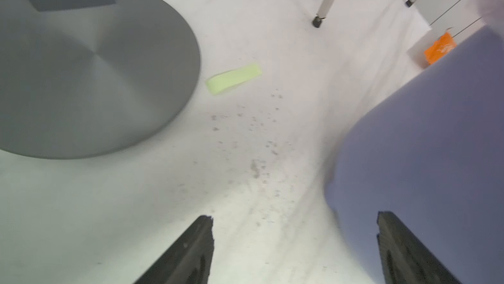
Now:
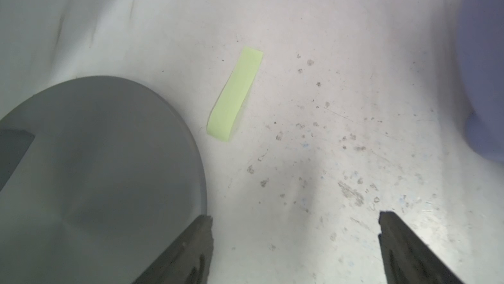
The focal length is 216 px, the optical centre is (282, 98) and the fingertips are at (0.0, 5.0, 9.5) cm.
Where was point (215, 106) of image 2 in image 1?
[220, 74]
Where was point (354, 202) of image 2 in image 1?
[253, 174]
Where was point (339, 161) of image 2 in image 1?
[260, 150]
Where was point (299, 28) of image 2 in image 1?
[286, 78]
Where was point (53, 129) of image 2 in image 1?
[129, 9]
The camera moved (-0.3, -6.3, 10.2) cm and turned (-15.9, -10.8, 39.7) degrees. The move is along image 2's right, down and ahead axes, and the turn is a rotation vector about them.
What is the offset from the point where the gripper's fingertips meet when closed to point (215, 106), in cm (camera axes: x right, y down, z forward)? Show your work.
Match in image 1: (220, 74)
Lens distortion: small, but non-square pixels can throw off triangulation
Depth by eye ≈ 17.0 cm
Right of the camera = (x - centre x) · depth / focal length = (215 - 282) · 17.0 / 216 = -5.3 cm
Down from the camera = (y - centre y) · depth / focal length = (106 - 98) · 17.0 / 216 = 0.6 cm
Offset = (right, down, depth) - fingertips = (-5.3, 0.6, 17.0) - (0.0, 5.0, 9.5) = (-5.3, -4.4, 7.5) cm
Would the fingertips close on that exact spot? no
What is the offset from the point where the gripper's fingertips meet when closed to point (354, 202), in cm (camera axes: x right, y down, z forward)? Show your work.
Match in image 1: (253, 174)
Lens distortion: small
Corrected for the turn = (253, 174) rotated by (15.9, 10.8, -39.7) degrees = (325, 103)
Shift in y = 103 - 202 = -99 px
Pixels from centre = 103 - 98 = 5 px
Depth = (focal length · move down - pixels from centre · move ahead) / shift = (216 · (-6.3) - 5 · 10.2) / (-99) = (-1360.8 - 51) / (-99) = -1411.8 / (-99) = 14.3 cm
Right of the camera ≈ 4.7 cm
Down from the camera ≈ 6.4 cm
Offset = (right, down, depth) - fingertips = (4.7, 6.4, 14.3) - (0.0, 5.0, 9.5) = (4.7, 1.4, 4.8) cm
Would the fingertips close on that exact spot? no
